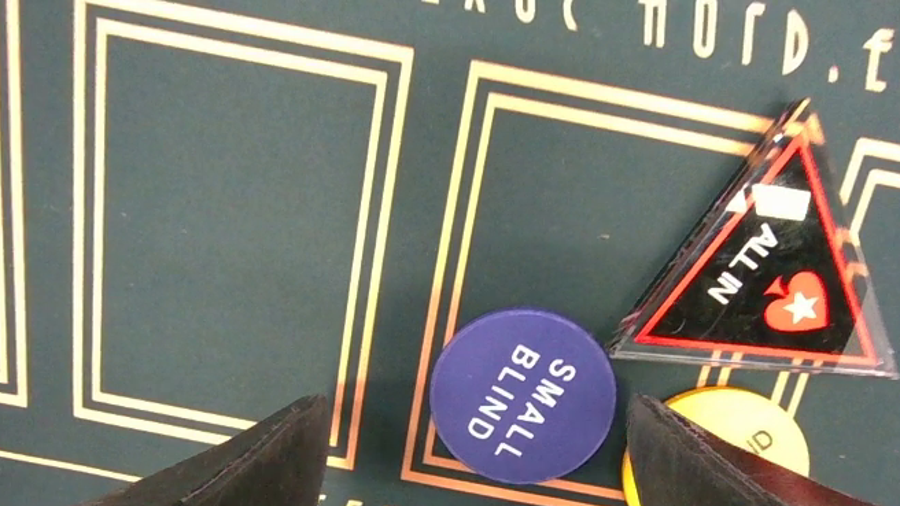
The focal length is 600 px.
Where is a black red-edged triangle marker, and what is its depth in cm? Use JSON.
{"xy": [759, 300], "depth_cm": 14.0}
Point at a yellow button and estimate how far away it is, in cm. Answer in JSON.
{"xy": [738, 414], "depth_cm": 15.3}
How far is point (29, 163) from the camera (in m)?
0.145
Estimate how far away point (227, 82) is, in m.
0.138
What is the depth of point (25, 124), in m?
0.142
